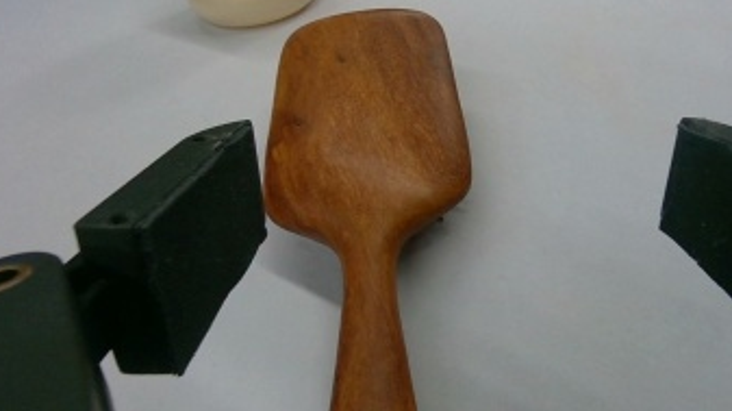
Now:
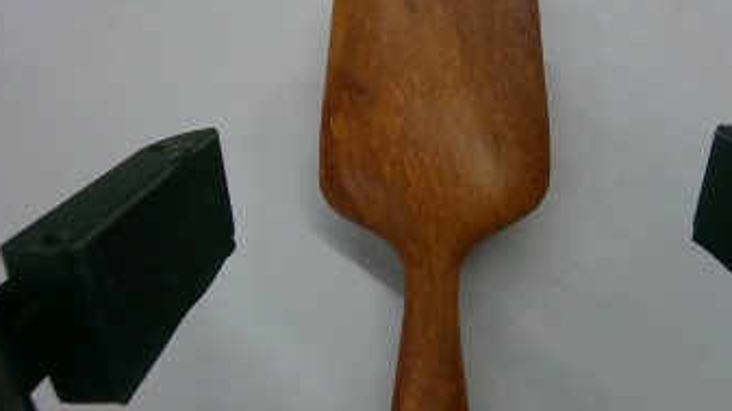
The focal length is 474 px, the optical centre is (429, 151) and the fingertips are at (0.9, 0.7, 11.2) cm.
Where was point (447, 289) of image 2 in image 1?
[382, 270]
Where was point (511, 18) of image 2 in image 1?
[425, 59]
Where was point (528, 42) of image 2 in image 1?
[442, 74]
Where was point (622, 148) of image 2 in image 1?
[546, 165]
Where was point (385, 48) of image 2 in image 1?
[319, 89]
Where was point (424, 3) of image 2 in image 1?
[351, 55]
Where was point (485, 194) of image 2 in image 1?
[411, 184]
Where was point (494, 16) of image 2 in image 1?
[410, 58]
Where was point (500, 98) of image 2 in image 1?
[419, 112]
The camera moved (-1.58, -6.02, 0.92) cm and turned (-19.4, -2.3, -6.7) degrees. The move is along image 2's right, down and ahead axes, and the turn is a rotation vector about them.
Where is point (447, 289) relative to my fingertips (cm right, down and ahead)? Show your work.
In image 1: (382, 270)
Lens distortion: small
With the camera's turn undone = (382, 270) rotated by (19.4, 2.3, 6.7) degrees = (398, 102)
Shift in y = 102 - 289 = -187 px
Pixels from centre = 102 - 151 = -49 px
Depth = (focal length * move down - pixels from centre * move ahead) / shift = (474 * (-6.02) - (-49) * 0.92) / (-187) = (-2853.48 - (-45.08)) / (-187) = -2808.4 / (-187) = 15.0 cm
Right of the camera = (x - centre x) * depth / focal length = (447 - 429) * 15.0 / 474 = 0.6 cm
Down from the camera = (y - centre y) * depth / focal length = (289 - 151) * 15.0 / 474 = 4.4 cm
Offset = (right, down, depth) - fingertips = (0.6, 4.4, 15.0) - (0.9, 0.7, 11.2) = (-0.3, 3.7, 3.8) cm
Between the fingers? no
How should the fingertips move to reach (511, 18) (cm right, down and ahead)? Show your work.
In image 1: (425, 59)
Lens distortion: small
With the camera's turn undone = (425, 59) rotated by (19.4, 2.3, 6.7) degrees = (468, -125)
Shift in y = -125 - 18 = -143 px
Pixels from centre = -125 - 151 = -276 px
Depth = (focal length * move down - pixels from centre * move ahead) / shift = (474 * (-6.02) - (-276) * 0.92) / (-143) = (-2853.48 - (-253.92)) / (-143) = -2599.56 / (-143) = 18.2 cm
Right of the camera = (x - centre x) * depth / focal length = (511 - 429) * 18.2 / 474 = 3.1 cm
Down from the camera = (y - centre y) * depth / focal length = (18 - 151) * 18.2 / 474 = -5.1 cm
Offset = (right, down, depth) - fingertips = (3.1, -5.1, 18.2) - (0.9, 0.7, 11.2) = (2.2, -5.8, 7.0) cm
Between the fingers? no
